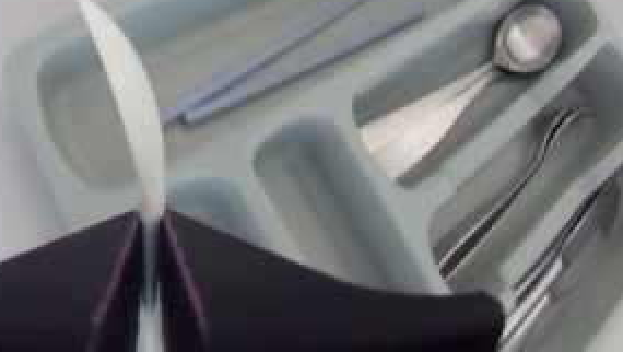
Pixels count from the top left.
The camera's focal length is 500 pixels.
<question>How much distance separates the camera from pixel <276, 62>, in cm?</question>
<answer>about 26.7 centimetres</answer>
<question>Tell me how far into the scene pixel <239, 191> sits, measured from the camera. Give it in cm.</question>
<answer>about 20.0 centimetres</answer>
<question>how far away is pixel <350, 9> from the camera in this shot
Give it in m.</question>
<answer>about 0.296 metres</answer>
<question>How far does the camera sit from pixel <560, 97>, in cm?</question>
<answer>about 33.0 centimetres</answer>
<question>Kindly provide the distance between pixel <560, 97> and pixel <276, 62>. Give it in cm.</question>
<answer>about 21.5 centimetres</answer>
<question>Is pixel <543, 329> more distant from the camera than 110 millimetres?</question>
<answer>yes</answer>
